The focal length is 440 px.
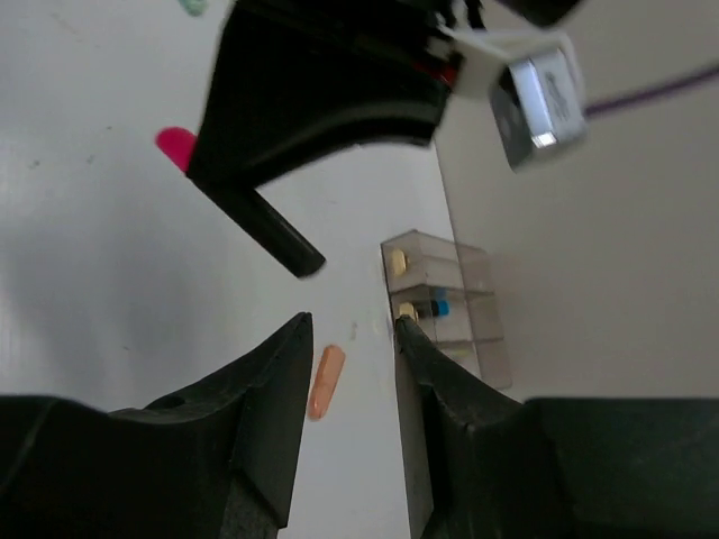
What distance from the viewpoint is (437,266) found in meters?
0.758

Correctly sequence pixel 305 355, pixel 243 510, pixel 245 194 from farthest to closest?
pixel 245 194
pixel 305 355
pixel 243 510

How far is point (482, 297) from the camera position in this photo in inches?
30.71

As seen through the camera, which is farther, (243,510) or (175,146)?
(175,146)

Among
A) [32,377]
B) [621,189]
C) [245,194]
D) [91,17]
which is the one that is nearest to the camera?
[245,194]

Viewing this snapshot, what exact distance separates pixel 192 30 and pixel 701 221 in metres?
0.681

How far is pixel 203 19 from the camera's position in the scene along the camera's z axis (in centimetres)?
51.2

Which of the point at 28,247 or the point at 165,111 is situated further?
the point at 165,111

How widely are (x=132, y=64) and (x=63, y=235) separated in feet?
0.634

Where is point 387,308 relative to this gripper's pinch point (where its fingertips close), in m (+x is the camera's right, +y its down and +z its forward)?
(0.031, 0.040, 0.478)

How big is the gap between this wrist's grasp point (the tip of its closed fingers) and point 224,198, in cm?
10.4

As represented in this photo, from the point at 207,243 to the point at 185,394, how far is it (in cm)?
38.2

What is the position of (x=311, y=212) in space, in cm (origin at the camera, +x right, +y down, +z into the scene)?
(-7.3, -6.8, 56.3)

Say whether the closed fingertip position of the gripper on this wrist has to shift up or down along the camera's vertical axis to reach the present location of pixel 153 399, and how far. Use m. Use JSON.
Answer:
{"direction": "down", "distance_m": 0.091}

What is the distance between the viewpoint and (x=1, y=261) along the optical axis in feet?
1.021

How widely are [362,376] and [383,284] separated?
5.59 inches

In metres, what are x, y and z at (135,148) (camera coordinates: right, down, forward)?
(-0.218, -0.110, 0.408)

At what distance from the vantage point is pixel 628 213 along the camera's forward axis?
0.642 metres

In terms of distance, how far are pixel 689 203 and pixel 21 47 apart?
76.1 cm

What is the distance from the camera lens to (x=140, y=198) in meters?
0.399

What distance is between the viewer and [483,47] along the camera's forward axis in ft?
0.602

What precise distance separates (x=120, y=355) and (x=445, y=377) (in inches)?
13.53

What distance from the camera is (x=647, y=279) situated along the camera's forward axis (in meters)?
0.619

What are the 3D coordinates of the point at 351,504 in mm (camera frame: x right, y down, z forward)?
(-20, 264, 486)

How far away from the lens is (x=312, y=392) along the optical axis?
1.589ft

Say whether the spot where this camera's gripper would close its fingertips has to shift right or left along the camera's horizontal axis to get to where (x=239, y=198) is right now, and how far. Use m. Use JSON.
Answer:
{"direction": "left", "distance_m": 0.057}

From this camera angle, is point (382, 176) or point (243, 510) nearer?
point (243, 510)
